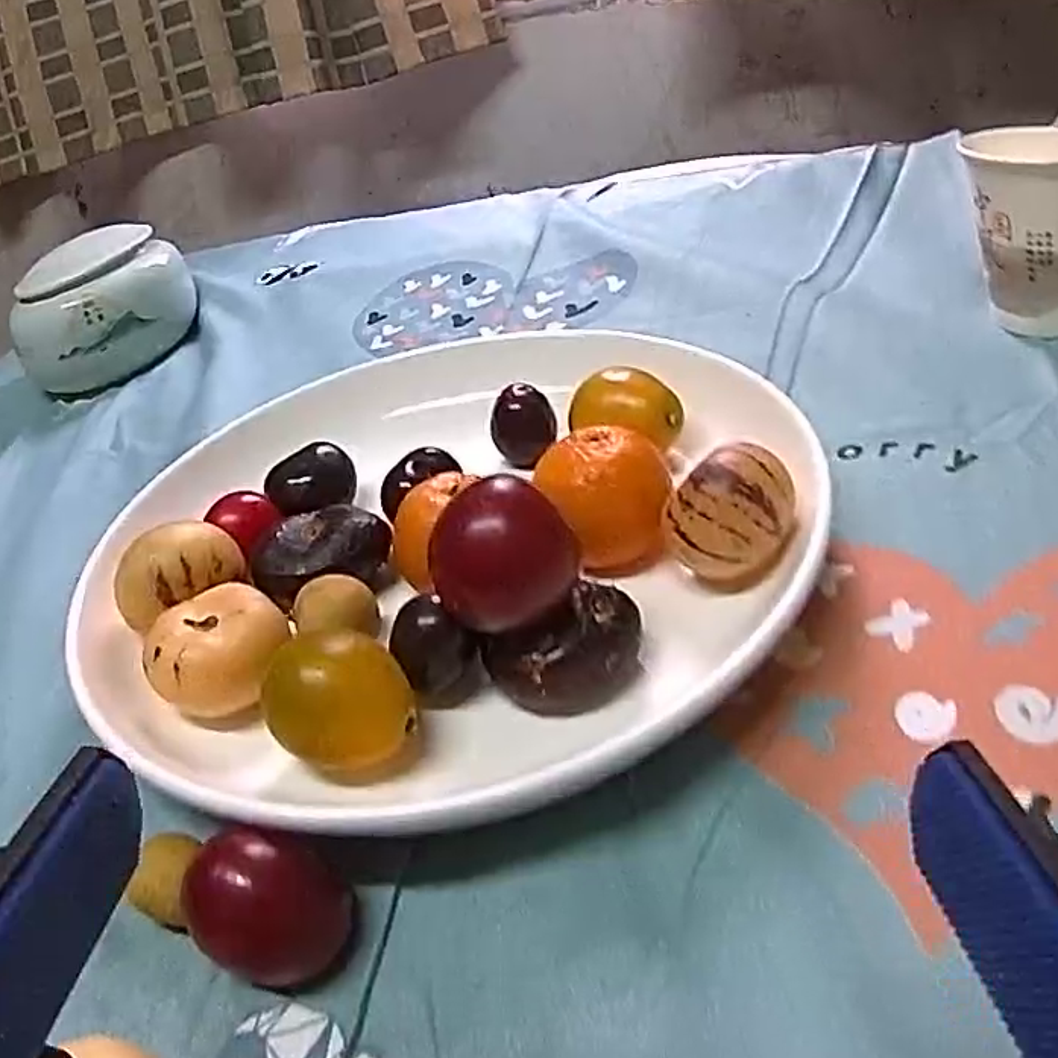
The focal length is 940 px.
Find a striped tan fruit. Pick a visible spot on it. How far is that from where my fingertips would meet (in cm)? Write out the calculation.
Where the fingertips would meet: at (538, 747), depth: about 12.9 cm
Striped tan fruit: at (730, 512), depth: about 25.8 cm
Ahead = object depth - fingertip depth = 25.8 - 12.9 = 12.9 cm
Right of the fingertips: about 5.5 cm
Down from the fingertips: about -3.0 cm
Straight-line distance = sqrt(ahead^2 + right^2 + down^2) = sqrt(12.9^2 + 5.5^2 + (-3.0)^2) = 14.3 cm
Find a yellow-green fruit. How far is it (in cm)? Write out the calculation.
Location: (340, 699)
Edges: (263, 708), (418, 708)
Apparent size = 418 - 263 = 155 px
Physical size: about 4.1 cm
Distance from the camera = focal length * physical size / apparent size = 940 * 4.1 / 155 = 24.9 cm
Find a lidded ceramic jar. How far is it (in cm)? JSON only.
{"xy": [100, 307], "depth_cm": 55.2}
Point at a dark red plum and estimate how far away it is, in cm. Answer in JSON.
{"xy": [503, 550], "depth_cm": 23.1}
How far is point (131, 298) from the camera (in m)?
0.565
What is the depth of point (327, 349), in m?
0.524
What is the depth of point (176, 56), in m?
1.009
